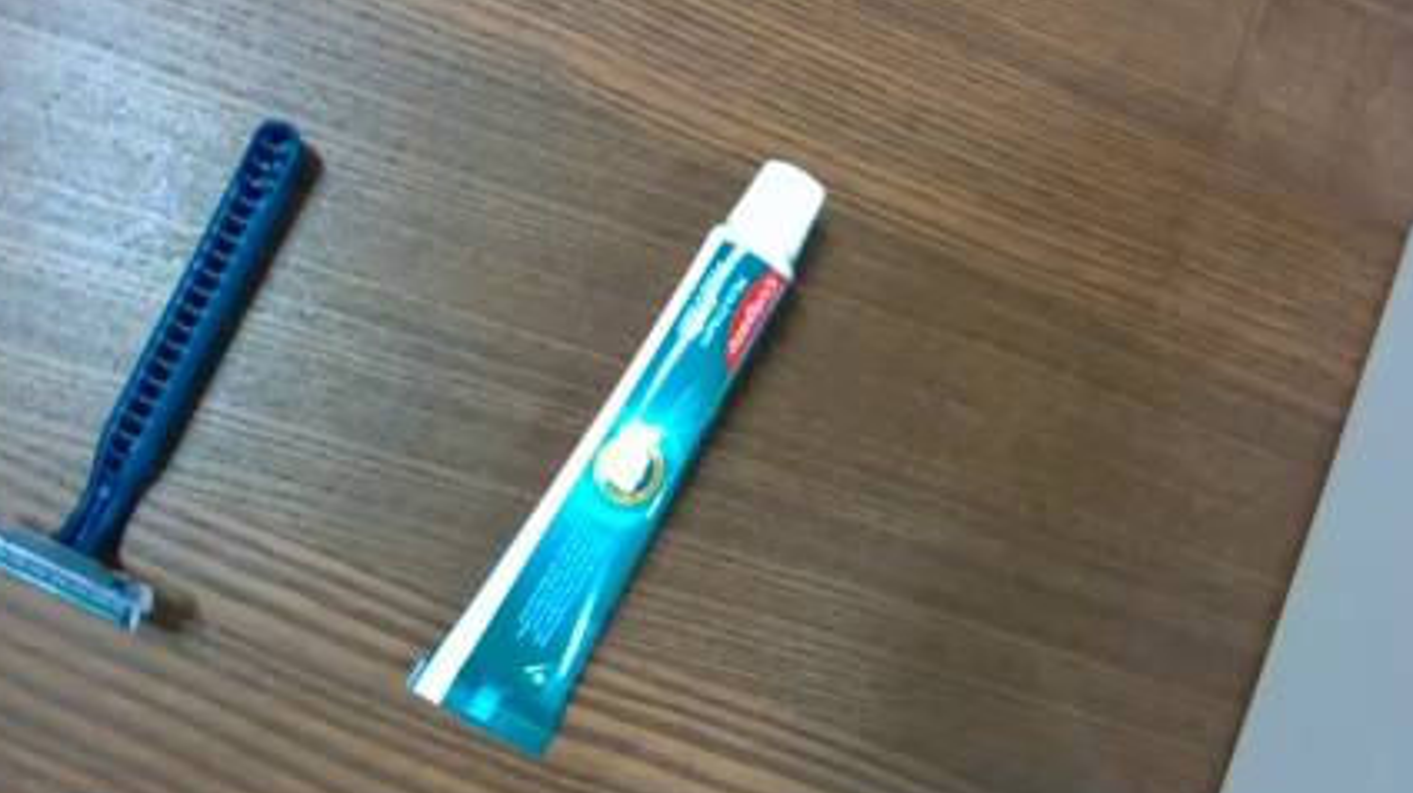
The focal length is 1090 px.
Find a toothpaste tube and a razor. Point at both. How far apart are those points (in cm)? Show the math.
Toothpaste tube: pixel (494, 674), depth ~ 24.4 cm
Razor: pixel (64, 561), depth ~ 22.3 cm
Offset in the image plane ~ 9.0 cm
Depth offset = 24.4 - 22.3 = 2.1 cm
Straight-line distance = sqrt(offset in the image plane**2 + depth offset**2) = sqrt(9.0**2 + 2.1**2) = 9.2 cm
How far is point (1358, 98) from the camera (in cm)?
27.8
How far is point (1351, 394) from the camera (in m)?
0.278
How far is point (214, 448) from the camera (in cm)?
24.3
